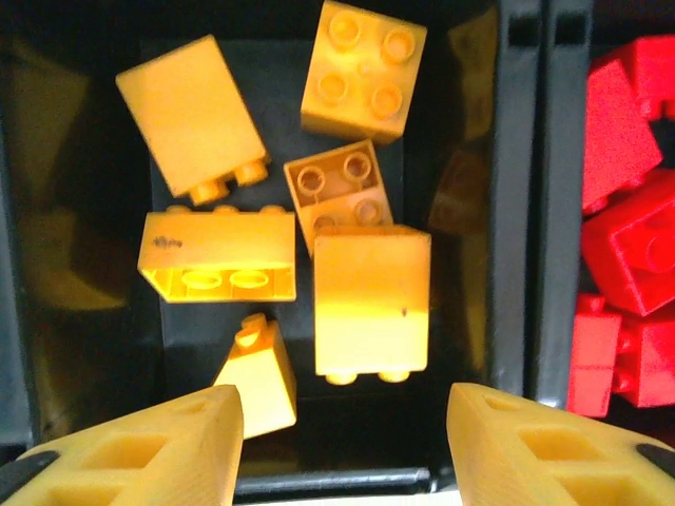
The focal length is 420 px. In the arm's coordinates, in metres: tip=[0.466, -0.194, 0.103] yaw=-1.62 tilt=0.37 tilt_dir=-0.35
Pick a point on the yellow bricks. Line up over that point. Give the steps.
Yellow bricks: pixel (371, 317)
Where the gripper would land: (335, 367)
Error right in the image ≈ 0.010 m
Error up in the image ≈ 0.015 m
Image right, in the arm's axes = (cos(yaw), sin(yaw)) = (cos(-1.62), sin(-1.62)) = (-0.049, -0.999)
Image up, in the arm's axes = (-sin(yaw), cos(yaw)) = (0.999, -0.049)
Move = error right × image right + error up × image up = 0.010 × (-0.049, -0.999) + 0.015 × (0.999, -0.049) = (0.014, -0.011) m
Target = tip + move = (0.466, -0.194) + (0.014, -0.011) = (0.480, -0.205) m
Distance to move = √(0.014² + (-0.011)²) = 0.018 m
Lined up before moving (within 0.02 m)? 0.018 < 0.02, so yes
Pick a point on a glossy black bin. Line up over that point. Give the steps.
Glossy black bin: pixel (517, 211)
Where the gripper would land: (335, 367)
Error right in the image ≈ 0.039 m
Error up in the image ≈ 0.043 m
Image right, in the arm's axes = (cos(yaw), sin(yaw)) = (cos(-1.62), sin(-1.62)) = (-0.049, -0.999)
Image up, in the arm's axes = (-sin(yaw), cos(yaw)) = (0.999, -0.049)
Move = error right × image right + error up × image up = 0.039 × (-0.049, -0.999) + 0.043 × (0.999, -0.049) = (0.041, -0.041) m
Target = tip + move = (0.466, -0.194) + (0.041, -0.041) = (0.507, -0.235) m
Distance to move = √(0.041² + (-0.041)²) = 0.058 m
Lined up before moving (within 0.02 m)? 0.058 ≥ 0.02, so no
